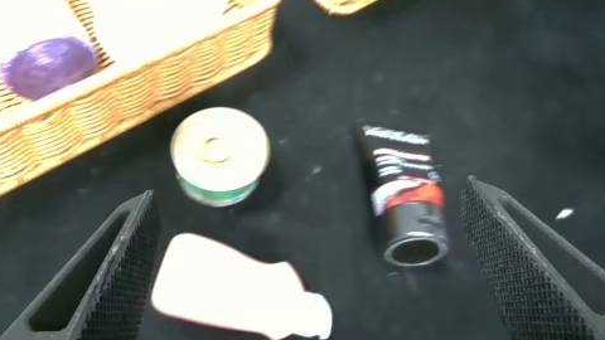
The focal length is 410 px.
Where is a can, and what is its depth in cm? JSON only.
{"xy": [218, 146], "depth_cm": 28.5}
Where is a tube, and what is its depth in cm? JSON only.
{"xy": [406, 193], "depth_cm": 29.1}
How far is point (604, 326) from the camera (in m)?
0.068
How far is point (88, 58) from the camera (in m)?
0.287
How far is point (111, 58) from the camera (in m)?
0.316
